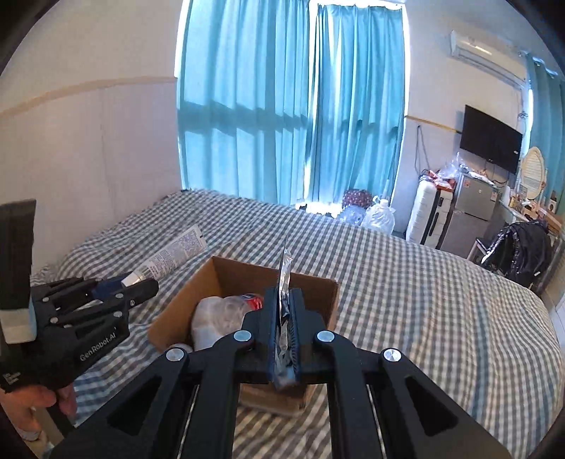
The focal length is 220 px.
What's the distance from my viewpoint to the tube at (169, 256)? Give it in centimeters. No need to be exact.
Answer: 20 centimeters.
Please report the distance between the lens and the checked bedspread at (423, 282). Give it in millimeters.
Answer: 407 millimeters.
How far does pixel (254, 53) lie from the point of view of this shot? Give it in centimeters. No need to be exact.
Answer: 98 centimeters.
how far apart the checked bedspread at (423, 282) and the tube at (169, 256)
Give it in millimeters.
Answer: 483 millimeters.
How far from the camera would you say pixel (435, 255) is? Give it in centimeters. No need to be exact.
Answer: 47 centimeters.
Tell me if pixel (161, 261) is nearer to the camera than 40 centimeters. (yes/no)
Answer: Yes.
